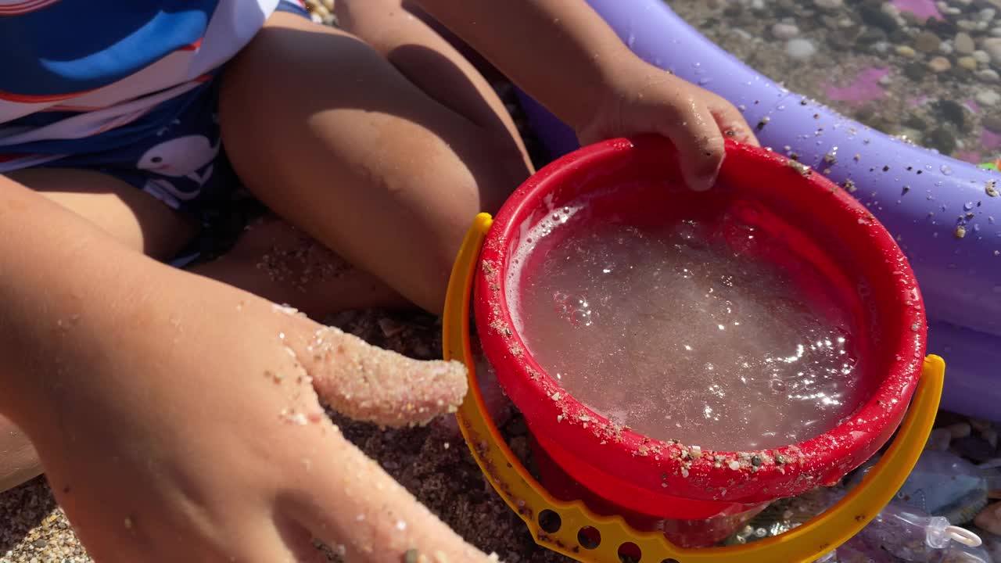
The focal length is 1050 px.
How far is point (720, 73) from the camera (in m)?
0.551
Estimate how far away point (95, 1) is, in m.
0.465
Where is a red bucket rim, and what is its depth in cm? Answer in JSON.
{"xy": [675, 453], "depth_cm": 38.3}
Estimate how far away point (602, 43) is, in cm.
51.6
